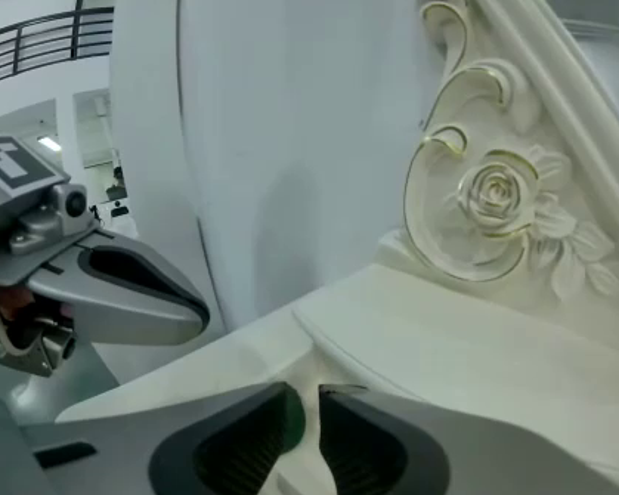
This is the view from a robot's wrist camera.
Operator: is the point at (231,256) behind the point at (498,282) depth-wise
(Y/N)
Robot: Y
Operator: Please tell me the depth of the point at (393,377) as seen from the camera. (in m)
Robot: 0.115 m
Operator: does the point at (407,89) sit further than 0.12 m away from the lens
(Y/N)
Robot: Y
